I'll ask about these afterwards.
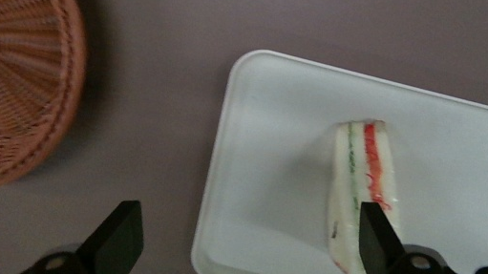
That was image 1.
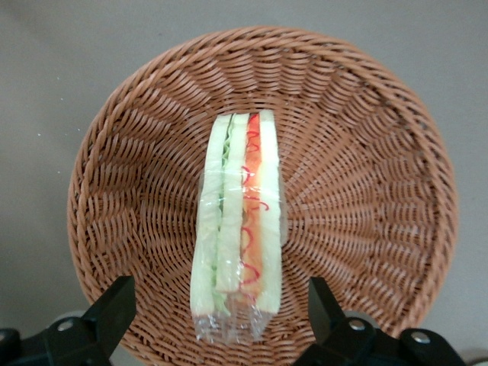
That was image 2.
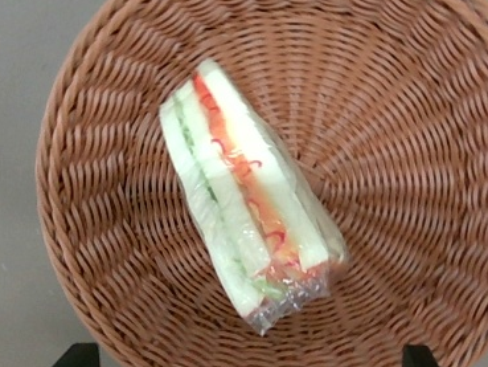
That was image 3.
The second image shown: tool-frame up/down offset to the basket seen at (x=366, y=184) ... up: 4 cm
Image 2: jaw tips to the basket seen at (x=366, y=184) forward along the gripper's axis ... 10 cm
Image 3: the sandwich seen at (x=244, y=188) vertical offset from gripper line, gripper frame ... up: 4 cm
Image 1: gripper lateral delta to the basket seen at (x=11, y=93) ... left: 26 cm
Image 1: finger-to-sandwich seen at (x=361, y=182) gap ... 19 cm
